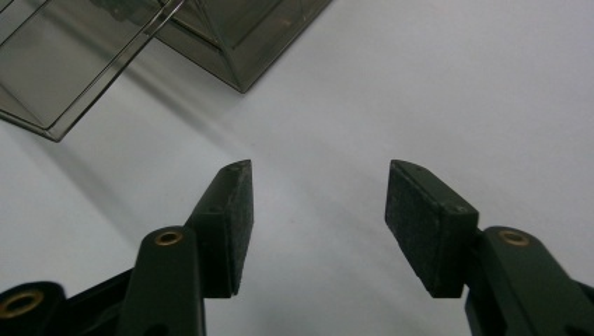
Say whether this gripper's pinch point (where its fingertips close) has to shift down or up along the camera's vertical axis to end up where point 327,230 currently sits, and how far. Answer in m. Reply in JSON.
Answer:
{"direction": "down", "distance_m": 0.025}

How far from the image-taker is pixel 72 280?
160mm

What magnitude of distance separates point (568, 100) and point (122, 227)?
0.247m

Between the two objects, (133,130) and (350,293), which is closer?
(350,293)

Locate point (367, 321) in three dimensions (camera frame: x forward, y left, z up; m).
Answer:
(0.135, -0.032, -0.069)

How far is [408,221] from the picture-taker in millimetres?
87

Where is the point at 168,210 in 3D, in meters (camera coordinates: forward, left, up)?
(0.167, 0.070, -0.024)

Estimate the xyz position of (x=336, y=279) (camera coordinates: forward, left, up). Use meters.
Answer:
(0.143, -0.019, -0.053)

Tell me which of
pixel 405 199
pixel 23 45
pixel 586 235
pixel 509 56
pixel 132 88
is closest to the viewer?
pixel 405 199

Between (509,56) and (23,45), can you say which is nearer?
(509,56)

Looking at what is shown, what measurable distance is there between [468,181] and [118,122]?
0.206 meters

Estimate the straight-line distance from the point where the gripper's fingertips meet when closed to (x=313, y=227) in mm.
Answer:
47

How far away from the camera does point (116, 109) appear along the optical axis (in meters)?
0.196

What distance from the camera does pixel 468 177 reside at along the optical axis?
151 millimetres

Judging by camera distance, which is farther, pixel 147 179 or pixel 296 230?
pixel 147 179

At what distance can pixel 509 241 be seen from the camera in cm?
6.6

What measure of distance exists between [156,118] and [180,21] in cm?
6.2

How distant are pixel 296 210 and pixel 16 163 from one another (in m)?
0.184

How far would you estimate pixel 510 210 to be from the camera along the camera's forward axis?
14.3 centimetres

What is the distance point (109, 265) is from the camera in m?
0.160

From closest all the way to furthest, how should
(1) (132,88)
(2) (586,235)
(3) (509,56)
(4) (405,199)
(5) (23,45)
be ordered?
(4) (405,199), (2) (586,235), (3) (509,56), (1) (132,88), (5) (23,45)

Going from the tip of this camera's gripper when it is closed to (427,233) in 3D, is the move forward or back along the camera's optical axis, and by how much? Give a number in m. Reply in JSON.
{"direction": "back", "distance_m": 0.036}

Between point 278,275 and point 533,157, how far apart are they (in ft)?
0.456

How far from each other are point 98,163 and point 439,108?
20.1 centimetres

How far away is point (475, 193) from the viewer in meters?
0.148

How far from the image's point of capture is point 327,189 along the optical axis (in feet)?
0.522

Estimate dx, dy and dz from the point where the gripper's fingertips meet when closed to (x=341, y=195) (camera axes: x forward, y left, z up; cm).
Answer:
(4.5, -1.4, -0.8)
